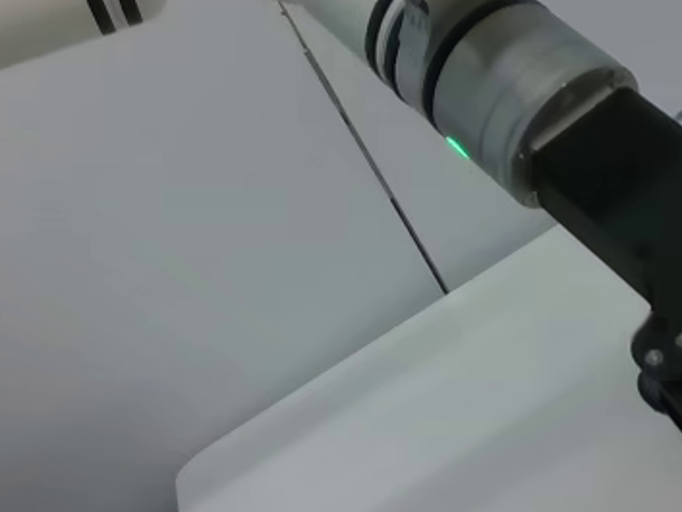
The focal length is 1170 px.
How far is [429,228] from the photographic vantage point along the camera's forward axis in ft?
2.92

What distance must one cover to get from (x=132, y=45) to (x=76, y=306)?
18.4cm

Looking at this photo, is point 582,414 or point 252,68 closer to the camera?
point 582,414

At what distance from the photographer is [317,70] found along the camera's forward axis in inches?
33.54

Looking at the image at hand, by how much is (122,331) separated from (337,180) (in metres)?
0.19

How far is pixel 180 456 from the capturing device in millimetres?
853

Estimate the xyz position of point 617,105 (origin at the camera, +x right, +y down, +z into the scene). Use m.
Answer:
(0.090, -0.049, 0.374)

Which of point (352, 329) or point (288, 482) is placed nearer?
point (288, 482)

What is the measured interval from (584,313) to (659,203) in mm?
354

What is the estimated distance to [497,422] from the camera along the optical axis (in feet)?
2.04

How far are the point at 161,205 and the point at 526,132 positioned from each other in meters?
0.49

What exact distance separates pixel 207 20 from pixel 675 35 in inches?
13.98

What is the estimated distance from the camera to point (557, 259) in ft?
2.65

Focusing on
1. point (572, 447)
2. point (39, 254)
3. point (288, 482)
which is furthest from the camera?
point (39, 254)

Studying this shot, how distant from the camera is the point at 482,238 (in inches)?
35.33

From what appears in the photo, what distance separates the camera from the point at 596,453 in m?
0.54

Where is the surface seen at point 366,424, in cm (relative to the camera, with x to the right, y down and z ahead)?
(1.6, 10.4, 72.8)

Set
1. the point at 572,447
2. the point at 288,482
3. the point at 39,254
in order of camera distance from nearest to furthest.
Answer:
the point at 572,447 → the point at 288,482 → the point at 39,254

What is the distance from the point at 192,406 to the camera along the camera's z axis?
852 millimetres

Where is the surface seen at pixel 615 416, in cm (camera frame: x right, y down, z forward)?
(13.1, 7.7, 55.7)

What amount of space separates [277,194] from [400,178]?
9.6 centimetres

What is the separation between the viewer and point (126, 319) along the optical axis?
0.83 metres

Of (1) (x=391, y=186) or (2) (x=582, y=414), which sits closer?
(2) (x=582, y=414)
